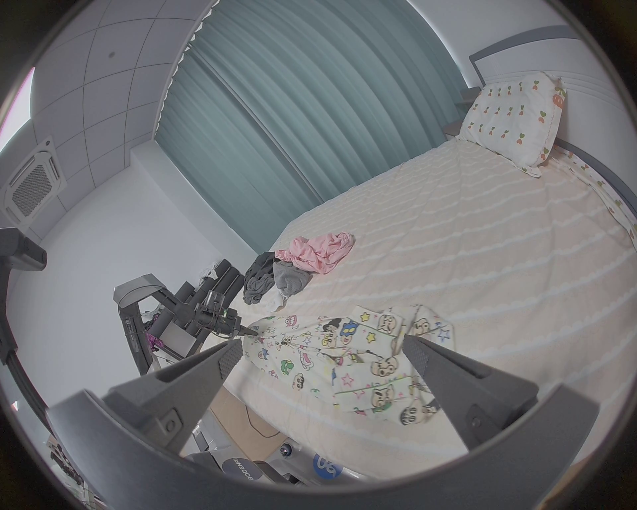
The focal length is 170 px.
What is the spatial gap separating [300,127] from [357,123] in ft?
1.686

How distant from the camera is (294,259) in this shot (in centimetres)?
72.1

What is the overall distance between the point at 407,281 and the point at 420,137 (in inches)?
54.36

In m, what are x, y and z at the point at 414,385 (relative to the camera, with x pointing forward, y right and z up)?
(0.210, 0.153, -0.207)

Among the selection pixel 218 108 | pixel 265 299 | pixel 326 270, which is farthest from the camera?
pixel 218 108

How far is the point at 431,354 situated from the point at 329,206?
1319mm

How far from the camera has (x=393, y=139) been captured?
1190 millimetres

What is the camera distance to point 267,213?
217.5 cm

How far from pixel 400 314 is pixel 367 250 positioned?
29.4 cm

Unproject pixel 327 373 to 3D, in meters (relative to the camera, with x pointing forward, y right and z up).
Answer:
(0.335, 0.020, -0.261)

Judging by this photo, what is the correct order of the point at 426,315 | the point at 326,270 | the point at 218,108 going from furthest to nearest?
the point at 218,108, the point at 326,270, the point at 426,315

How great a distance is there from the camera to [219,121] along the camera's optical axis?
4.698ft

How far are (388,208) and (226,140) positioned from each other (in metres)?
1.938

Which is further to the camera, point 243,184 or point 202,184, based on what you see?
point 202,184

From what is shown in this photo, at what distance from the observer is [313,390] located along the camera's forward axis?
1.066 feet

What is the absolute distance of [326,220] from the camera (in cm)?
111.9

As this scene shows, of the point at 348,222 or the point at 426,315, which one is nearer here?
the point at 426,315

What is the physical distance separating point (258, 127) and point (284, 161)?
44.3 centimetres

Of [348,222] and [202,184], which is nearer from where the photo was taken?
[348,222]

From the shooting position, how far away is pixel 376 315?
0.376 meters

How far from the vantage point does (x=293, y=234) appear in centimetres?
135.7

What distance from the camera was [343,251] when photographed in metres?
0.672

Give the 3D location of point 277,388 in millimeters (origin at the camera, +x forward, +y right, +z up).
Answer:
(387, -109, -361)
